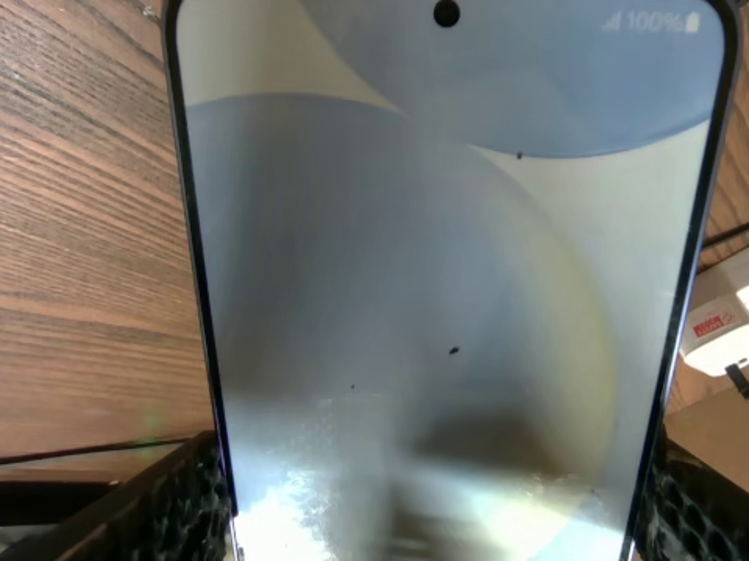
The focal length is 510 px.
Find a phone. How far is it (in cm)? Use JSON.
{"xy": [450, 150], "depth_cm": 7.0}
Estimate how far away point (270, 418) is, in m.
0.086
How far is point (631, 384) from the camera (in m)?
0.080
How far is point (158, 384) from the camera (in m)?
0.278
